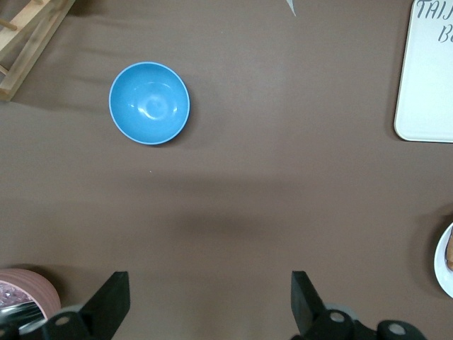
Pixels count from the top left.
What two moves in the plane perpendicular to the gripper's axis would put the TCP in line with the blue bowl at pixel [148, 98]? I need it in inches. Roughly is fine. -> left: 5 / up: 7
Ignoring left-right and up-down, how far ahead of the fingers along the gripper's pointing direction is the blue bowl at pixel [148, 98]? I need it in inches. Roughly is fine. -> 14
